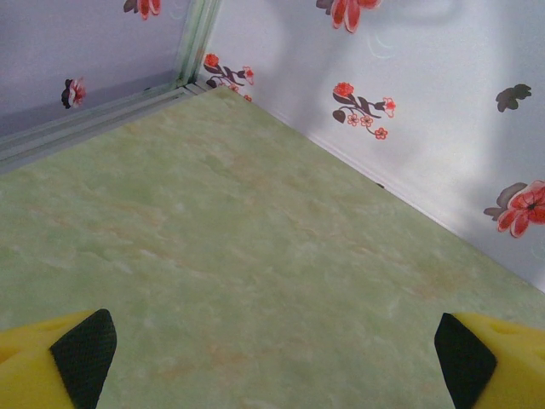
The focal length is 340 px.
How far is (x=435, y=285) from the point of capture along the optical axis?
0.46 meters

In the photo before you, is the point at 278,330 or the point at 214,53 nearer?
the point at 278,330

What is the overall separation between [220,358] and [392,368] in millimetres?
176

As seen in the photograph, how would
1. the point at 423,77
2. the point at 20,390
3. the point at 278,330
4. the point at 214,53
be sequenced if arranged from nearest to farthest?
1. the point at 20,390
2. the point at 278,330
3. the point at 423,77
4. the point at 214,53

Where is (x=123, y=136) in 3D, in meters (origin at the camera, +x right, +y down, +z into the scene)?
(-0.179, -0.081, 0.399)

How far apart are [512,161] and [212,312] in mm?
488

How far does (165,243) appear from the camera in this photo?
319 mm

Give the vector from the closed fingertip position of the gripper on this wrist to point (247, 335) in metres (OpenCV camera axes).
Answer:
(-0.023, 0.084, 0.194)

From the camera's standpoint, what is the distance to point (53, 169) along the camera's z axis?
32.3 cm

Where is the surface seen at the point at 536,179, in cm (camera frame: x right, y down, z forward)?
(39.5, -3.7, 49.6)

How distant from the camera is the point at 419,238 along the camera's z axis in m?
0.53

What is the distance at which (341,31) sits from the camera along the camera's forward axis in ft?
1.65

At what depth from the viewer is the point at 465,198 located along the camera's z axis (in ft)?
1.80

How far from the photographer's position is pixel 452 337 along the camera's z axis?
0.09 metres

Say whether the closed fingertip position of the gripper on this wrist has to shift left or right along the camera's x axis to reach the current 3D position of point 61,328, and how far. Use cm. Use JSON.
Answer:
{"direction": "left", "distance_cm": 5.1}

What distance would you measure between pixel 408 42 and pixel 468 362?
19.73 inches

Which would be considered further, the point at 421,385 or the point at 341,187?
the point at 341,187

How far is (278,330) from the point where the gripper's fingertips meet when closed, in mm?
226

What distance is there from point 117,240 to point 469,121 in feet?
1.64

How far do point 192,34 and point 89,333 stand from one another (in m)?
0.59

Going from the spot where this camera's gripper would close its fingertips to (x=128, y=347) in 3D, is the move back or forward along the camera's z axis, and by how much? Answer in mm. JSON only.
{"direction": "forward", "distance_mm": 147}

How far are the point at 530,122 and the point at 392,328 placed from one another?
13.98 inches

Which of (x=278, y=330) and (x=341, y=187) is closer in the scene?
(x=278, y=330)

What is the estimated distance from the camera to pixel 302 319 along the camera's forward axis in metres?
0.32

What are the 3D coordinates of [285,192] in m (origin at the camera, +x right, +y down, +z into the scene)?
(0.018, -0.017, 0.460)

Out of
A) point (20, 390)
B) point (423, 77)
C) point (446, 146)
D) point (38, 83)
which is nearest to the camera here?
point (20, 390)

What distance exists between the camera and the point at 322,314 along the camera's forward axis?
0.34 meters
